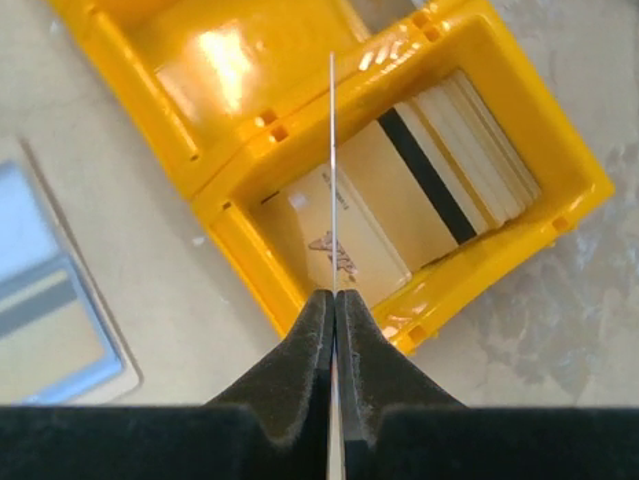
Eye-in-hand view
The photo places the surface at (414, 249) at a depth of 346 millimetres.
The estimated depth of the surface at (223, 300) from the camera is 347 millimetres.
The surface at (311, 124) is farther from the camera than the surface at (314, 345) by 174 millimetres.
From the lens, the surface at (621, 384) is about 359 millimetres away.
